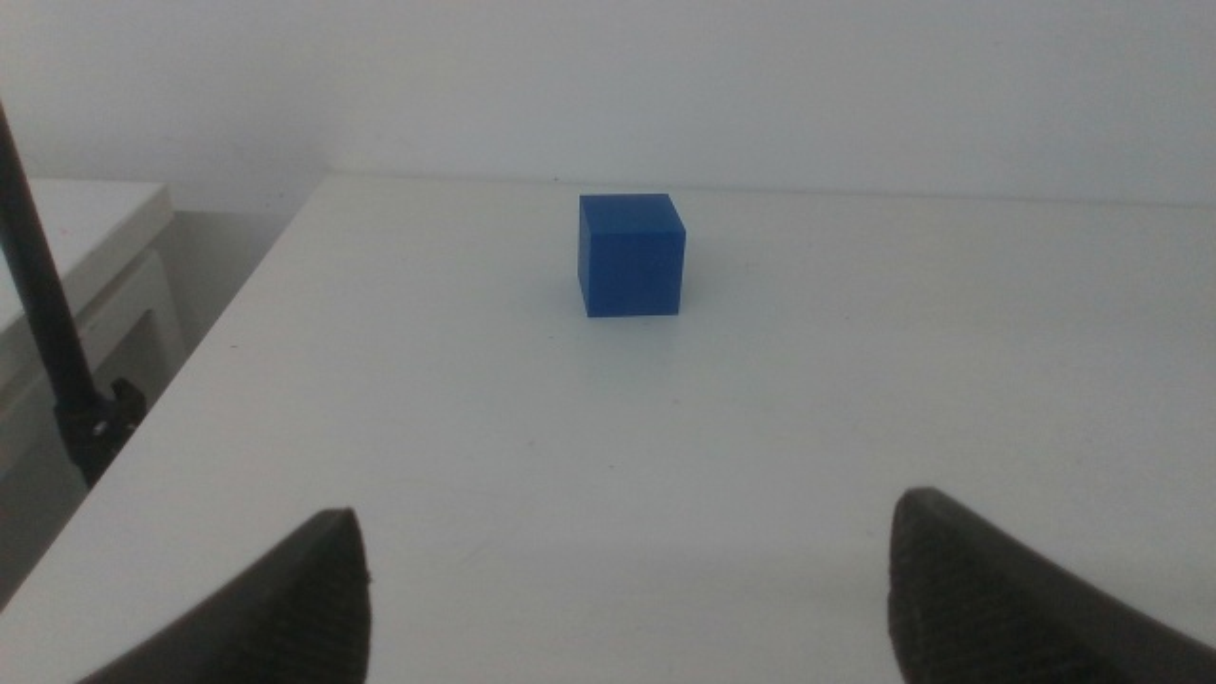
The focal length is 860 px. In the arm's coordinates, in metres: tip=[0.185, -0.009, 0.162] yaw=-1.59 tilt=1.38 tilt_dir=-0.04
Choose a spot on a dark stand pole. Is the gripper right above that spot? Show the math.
Dark stand pole: pixel (99, 420)
Where the gripper would land: below the picture
Gap right in the picture: about -0.267 m
Gap up in the picture: about 0.293 m
Picture right, in the arm's axes = (cos(yaw), sin(yaw)) = (cos(-1.59), sin(-1.59)) = (-0.019, -1.000)
Picture up, in the arm's axes = (-sin(yaw), cos(yaw)) = (1.000, -0.019)
Move = gap right * picture right + gap up * picture up = -0.267 * (-0.019, -1.000) + 0.293 * (1.000, -0.019) = (0.298, 0.261) m
Target = tip + move = (0.185, -0.009) + (0.298, 0.261) = (0.483, 0.252) m
Length of the move = sqrt(0.298^2 + 0.261^2) = 0.396 m
Lined up (within 0.02 m)? 0.396 >= 0.02, so no
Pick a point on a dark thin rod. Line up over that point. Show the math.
Dark thin rod: pixel (23, 240)
Where the gripper would land: below the picture
Gap right in the picture: about -0.279 m
Gap up in the picture: about 0.297 m
Picture right, in the arm's axes = (cos(yaw), sin(yaw)) = (cos(-1.59), sin(-1.59)) = (-0.019, -1.000)
Picture up, in the arm's axes = (-sin(yaw), cos(yaw)) = (1.000, -0.019)
Move = gap right * picture right + gap up * picture up = -0.279 * (-0.019, -1.000) + 0.297 * (1.000, -0.019) = (0.302, 0.273) m
Target = tip + move = (0.185, -0.009) + (0.302, 0.273) = (0.487, 0.264) m
Length of the move = sqrt(0.302^2 + 0.273^2) = 0.407 m
Lined up before the move (within 0.02 m)? 0.407 >= 0.02, so no
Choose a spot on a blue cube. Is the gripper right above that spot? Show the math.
Blue cube: pixel (631, 228)
Where the gripper would land: below the picture
Gap right in the picture: about 0.015 m
Gap up in the picture: about 0.324 m
Picture right, in the arm's axes = (cos(yaw), sin(yaw)) = (cos(-1.59), sin(-1.59)) = (-0.019, -1.000)
Picture up, in the arm's axes = (-sin(yaw), cos(yaw)) = (1.000, -0.019)
Move = gap right * picture right + gap up * picture up = 0.015 * (-0.019, -1.000) + 0.324 * (1.000, -0.019) = (0.324, -0.021) m
Target = tip + move = (0.185, -0.009) + (0.324, -0.021) = (0.509, -0.030) m
Length of the move = sqrt(0.324^2 + (-0.021)^2) = 0.325 m
Lined up (within 0.02 m)? 0.325 >= 0.02, so no
